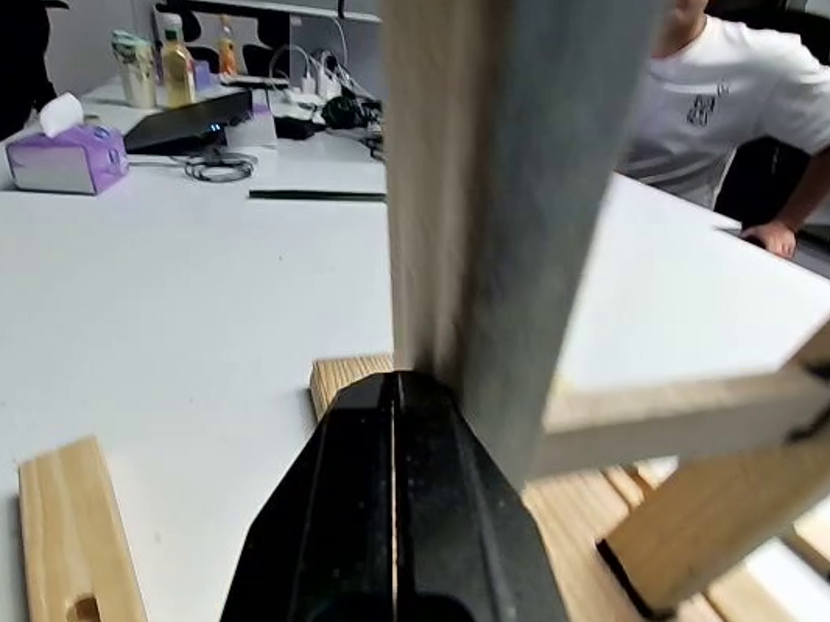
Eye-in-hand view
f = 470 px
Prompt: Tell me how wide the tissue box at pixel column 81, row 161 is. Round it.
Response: 8cm.

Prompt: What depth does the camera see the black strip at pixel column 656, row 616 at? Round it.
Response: 19cm.

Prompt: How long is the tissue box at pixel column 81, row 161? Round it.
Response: 14cm.

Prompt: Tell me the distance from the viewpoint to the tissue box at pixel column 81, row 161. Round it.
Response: 57cm.

